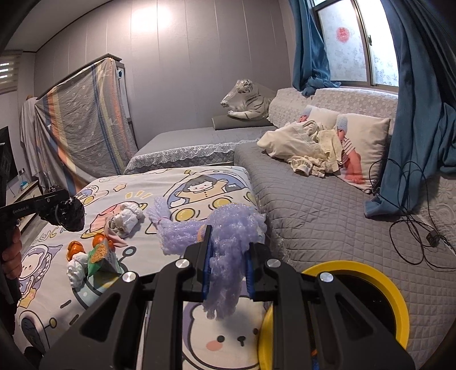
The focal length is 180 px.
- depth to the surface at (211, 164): 55.9 inches.
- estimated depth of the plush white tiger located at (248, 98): 76.6 inches.
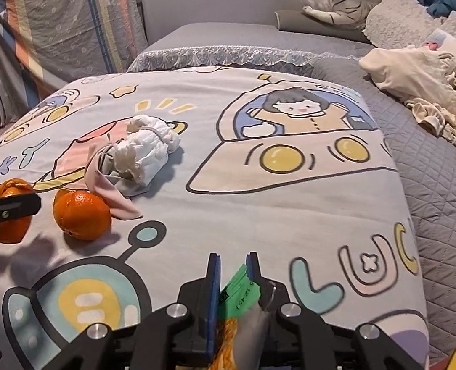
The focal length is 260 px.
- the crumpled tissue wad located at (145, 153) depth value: 9.3 inches.
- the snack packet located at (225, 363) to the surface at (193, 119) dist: 12.4 inches.
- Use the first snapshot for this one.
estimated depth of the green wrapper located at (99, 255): 9.1 inches.
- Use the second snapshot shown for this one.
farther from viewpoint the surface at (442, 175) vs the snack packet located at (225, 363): The surface at (442, 175).
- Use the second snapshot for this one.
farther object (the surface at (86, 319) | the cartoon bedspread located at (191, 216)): The cartoon bedspread located at (191, 216).
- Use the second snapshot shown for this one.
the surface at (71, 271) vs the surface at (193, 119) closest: The surface at (71, 271).
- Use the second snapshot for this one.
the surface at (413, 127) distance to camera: 22.7 inches.
